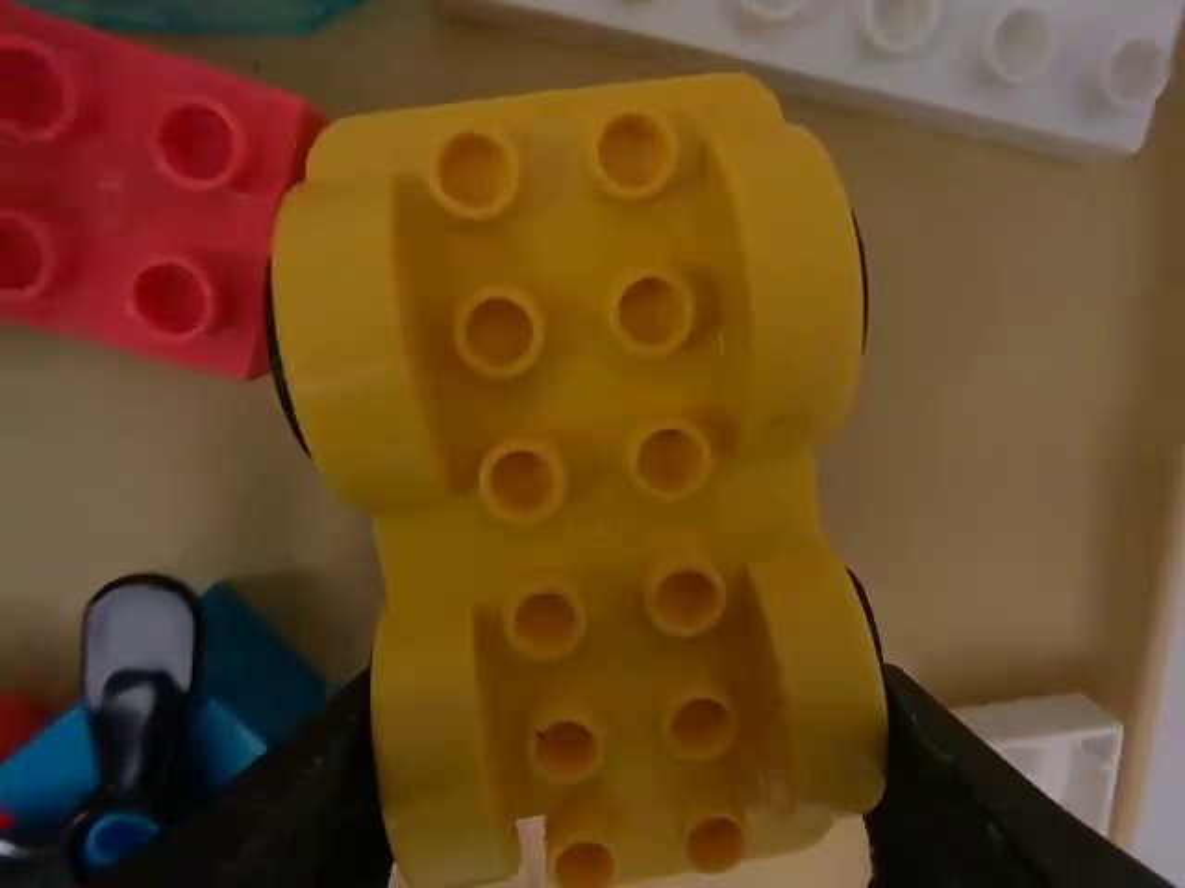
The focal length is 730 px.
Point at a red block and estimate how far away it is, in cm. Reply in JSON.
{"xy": [223, 232], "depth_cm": 7.7}
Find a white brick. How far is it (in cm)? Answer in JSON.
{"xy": [965, 73], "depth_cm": 9.3}
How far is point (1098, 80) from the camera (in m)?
0.095
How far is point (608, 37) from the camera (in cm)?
9.1
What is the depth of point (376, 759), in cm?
7.2
